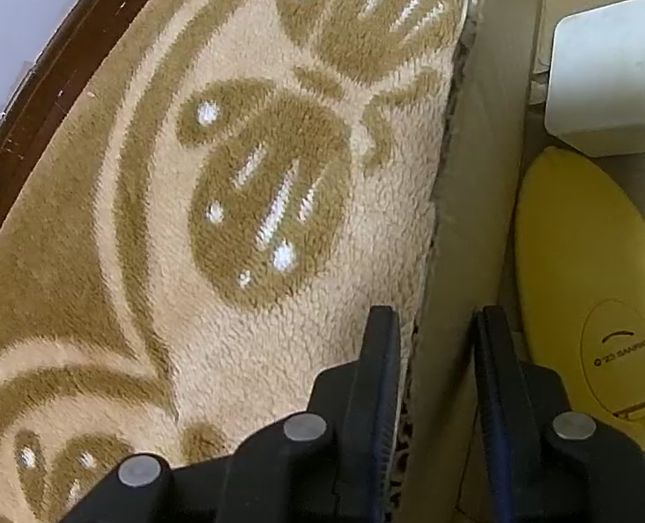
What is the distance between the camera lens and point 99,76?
0.295m

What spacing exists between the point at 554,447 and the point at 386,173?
150mm

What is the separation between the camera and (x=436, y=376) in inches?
3.75

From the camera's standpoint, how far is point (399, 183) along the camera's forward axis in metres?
0.204

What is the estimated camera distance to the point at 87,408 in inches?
9.75

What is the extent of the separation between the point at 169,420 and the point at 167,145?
0.421 feet

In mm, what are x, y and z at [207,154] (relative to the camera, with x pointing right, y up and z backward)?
(-54, 48, -245)

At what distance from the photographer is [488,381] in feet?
0.297

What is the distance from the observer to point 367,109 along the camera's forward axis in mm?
216

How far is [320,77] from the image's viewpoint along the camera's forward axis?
0.752ft

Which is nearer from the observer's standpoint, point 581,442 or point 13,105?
point 581,442

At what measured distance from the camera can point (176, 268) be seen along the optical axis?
24.0cm

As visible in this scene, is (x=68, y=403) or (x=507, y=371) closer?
(x=507, y=371)

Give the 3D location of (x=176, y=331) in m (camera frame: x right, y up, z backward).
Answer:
(-0.065, -0.032, -0.233)

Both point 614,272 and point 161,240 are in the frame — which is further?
point 161,240

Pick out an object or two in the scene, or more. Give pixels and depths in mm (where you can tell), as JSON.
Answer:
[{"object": "yellow oval case", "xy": [604, 313], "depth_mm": 154}, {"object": "open cardboard box", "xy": [489, 102]}, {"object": "white cube charger", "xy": [630, 76], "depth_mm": 132}]

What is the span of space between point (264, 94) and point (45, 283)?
16.1 centimetres
